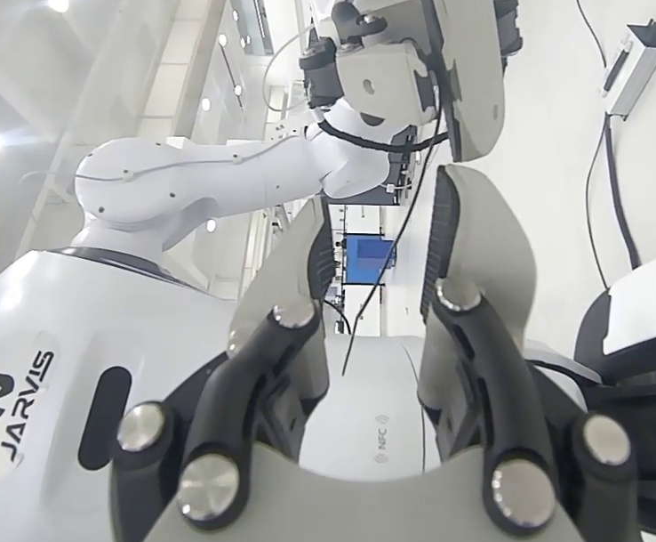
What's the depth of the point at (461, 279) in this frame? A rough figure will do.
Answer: 9 cm
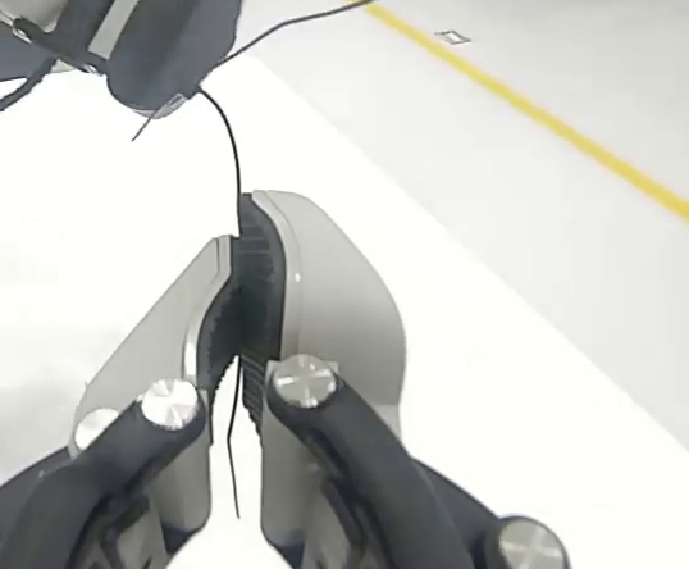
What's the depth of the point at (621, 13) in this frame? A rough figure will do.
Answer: 334 cm
